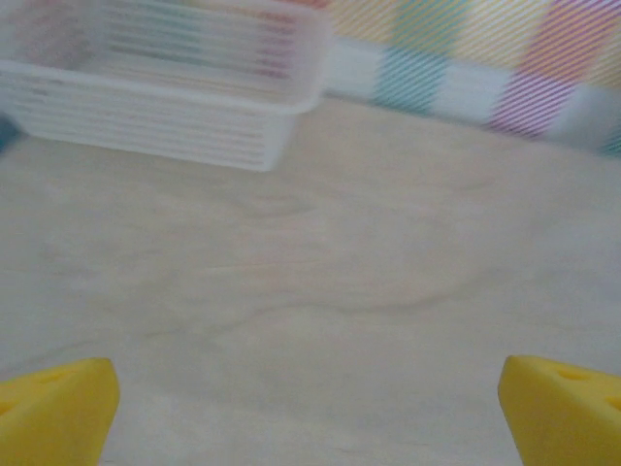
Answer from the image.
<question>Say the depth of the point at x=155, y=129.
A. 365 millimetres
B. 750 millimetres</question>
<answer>A. 365 millimetres</answer>
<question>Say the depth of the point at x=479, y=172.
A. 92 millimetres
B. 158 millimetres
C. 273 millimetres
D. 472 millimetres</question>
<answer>D. 472 millimetres</answer>
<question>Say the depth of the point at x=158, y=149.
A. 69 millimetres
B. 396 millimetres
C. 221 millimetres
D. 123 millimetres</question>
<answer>B. 396 millimetres</answer>
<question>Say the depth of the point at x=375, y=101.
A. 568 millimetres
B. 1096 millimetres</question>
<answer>A. 568 millimetres</answer>
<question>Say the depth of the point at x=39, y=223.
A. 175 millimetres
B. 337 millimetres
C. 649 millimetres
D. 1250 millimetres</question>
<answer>B. 337 millimetres</answer>
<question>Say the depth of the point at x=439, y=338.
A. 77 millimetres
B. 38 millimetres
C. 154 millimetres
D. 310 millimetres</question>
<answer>D. 310 millimetres</answer>
